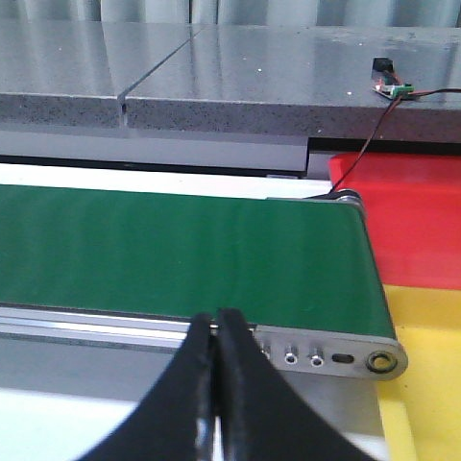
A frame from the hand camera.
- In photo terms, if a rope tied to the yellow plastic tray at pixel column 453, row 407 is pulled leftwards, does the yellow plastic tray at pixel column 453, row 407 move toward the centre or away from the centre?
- Toward the centre
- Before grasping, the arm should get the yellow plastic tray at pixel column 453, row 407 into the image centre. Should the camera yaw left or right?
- Right
